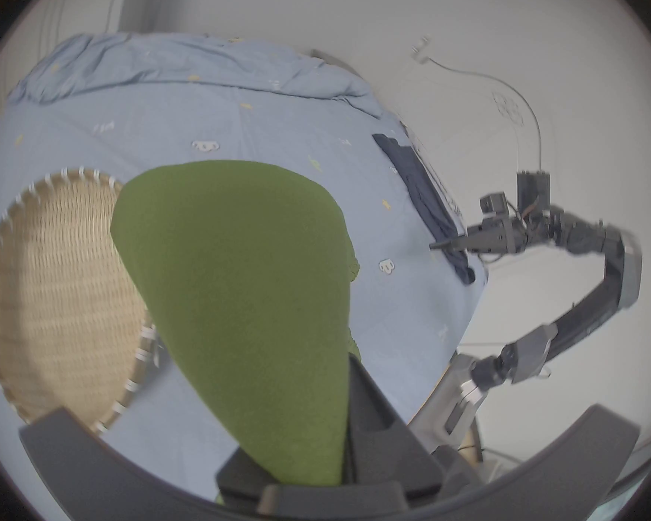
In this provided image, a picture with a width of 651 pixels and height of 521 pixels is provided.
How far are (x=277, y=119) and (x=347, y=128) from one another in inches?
11.37

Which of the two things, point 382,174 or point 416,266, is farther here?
point 382,174

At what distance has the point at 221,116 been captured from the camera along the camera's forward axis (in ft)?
1.086

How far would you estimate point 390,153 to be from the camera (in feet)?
2.173

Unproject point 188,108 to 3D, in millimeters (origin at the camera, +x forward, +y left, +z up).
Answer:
(292, 300, 329)

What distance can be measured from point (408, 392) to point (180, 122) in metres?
0.711

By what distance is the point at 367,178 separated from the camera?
1.711 feet

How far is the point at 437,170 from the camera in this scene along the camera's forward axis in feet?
3.032

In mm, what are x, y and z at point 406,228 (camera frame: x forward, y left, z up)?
(532, -238, 93)

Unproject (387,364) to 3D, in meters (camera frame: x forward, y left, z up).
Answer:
(0.323, -0.115, -0.196)

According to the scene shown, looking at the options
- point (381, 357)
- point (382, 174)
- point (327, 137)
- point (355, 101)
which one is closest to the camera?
point (381, 357)

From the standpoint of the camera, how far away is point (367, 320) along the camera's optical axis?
1.110 feet

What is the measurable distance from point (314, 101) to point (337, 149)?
26.9cm

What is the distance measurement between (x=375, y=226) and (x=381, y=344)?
26.7cm

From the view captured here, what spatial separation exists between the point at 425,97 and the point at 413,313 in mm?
1222

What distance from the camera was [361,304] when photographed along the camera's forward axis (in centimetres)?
34.4

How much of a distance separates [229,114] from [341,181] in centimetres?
31.5

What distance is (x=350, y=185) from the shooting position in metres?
0.464

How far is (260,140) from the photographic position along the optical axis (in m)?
0.362

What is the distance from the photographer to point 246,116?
36.8 centimetres

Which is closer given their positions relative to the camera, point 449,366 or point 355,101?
point 449,366

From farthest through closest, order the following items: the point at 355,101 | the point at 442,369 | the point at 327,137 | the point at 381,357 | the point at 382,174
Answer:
the point at 355,101 > the point at 382,174 > the point at 327,137 > the point at 442,369 > the point at 381,357

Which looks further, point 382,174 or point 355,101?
point 355,101
